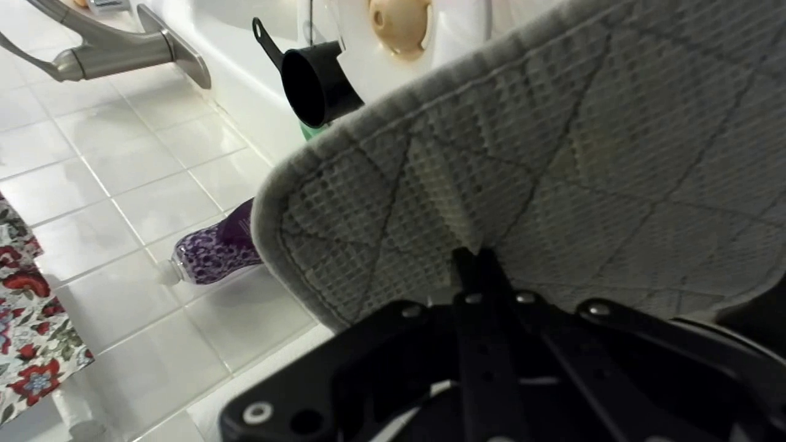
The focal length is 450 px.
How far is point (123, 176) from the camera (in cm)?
64.8
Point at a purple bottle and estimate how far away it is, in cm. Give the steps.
Pixel: (214, 250)
Edge pixels: (199, 230), (225, 276)
Span in pixels = √((225 − 199)² + (276 − 230)²) = 53 px
Actual span ≈ 6.2 cm
Distance = focal length × actual span ÷ span in pixels = 450 × 6.2 ÷ 53 = 52.6 cm
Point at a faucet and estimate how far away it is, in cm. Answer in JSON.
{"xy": [115, 51], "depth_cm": 69.9}
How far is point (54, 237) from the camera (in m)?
0.573
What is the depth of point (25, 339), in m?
0.426
